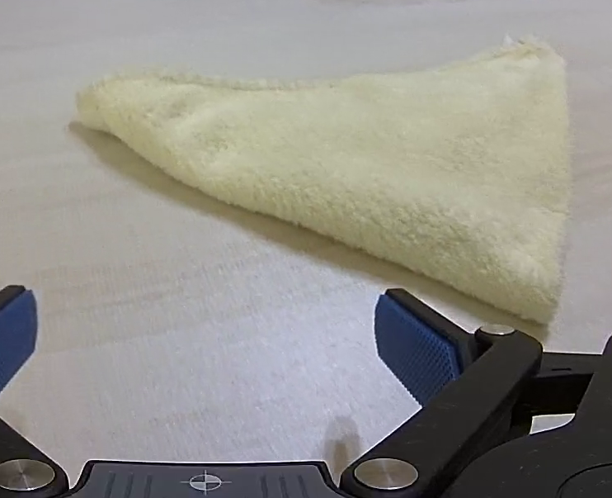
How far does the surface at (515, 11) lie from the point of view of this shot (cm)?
I'd say 38.3 cm.
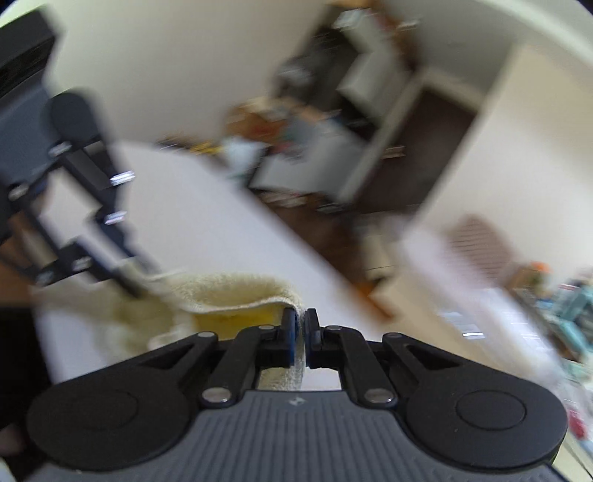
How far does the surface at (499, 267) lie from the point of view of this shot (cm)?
I'd say 129.6 cm.
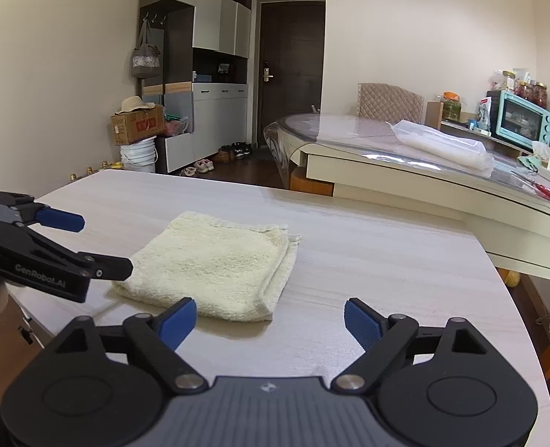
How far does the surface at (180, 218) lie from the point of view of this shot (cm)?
I'd say 30.1 cm.
